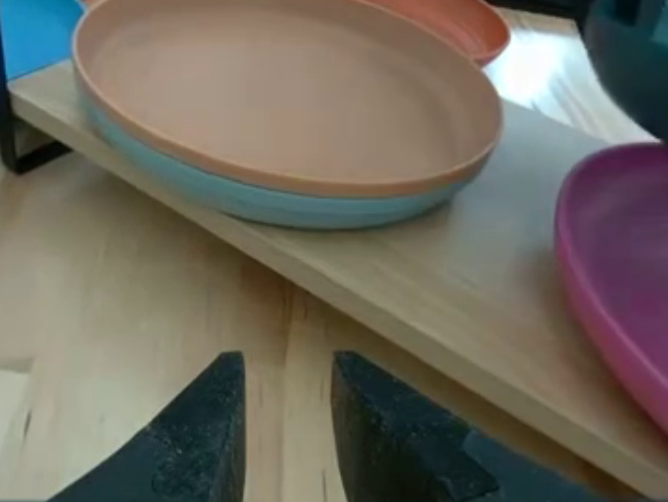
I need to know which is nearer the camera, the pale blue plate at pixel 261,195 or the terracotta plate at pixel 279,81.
The pale blue plate.
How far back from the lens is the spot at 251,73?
29.3 centimeters.
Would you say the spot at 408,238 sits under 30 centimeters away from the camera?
Yes.
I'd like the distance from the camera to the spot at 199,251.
26.3 centimeters.
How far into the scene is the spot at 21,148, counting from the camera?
26.9 centimeters.
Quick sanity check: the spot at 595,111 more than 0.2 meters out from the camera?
Yes.
